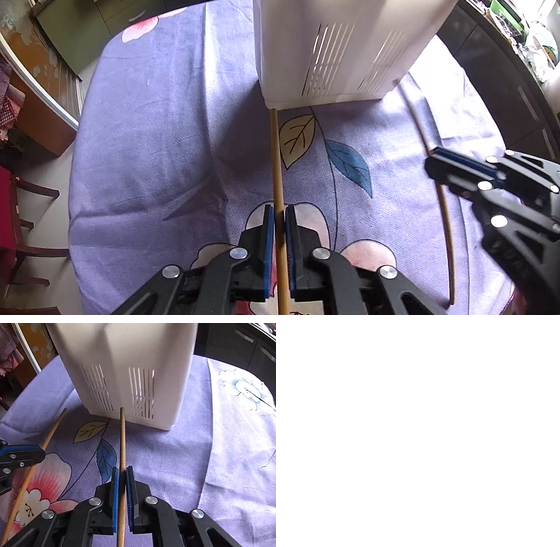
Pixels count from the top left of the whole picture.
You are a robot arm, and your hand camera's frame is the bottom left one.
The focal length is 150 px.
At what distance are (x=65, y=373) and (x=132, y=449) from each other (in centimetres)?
25.1

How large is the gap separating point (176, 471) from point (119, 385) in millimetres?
117

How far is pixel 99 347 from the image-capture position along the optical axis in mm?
114

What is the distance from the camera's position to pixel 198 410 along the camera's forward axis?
21.8 cm

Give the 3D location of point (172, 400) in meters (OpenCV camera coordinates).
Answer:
(0.036, -0.035, 0.149)

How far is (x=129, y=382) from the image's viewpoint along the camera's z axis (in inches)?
5.63

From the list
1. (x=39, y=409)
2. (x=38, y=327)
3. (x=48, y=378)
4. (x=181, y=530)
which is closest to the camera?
(x=181, y=530)

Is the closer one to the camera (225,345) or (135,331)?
(135,331)

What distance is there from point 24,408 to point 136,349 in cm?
27.4

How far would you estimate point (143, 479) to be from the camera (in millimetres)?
167

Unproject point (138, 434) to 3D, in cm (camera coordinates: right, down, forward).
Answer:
(0.0, 0.0, 19.9)

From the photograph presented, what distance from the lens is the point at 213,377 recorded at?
0.864 feet

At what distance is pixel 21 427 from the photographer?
0.716 ft

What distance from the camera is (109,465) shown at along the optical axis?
0.18m

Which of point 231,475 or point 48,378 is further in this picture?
point 48,378

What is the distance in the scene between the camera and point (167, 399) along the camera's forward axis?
0.486ft

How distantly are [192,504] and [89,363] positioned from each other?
18.6 cm
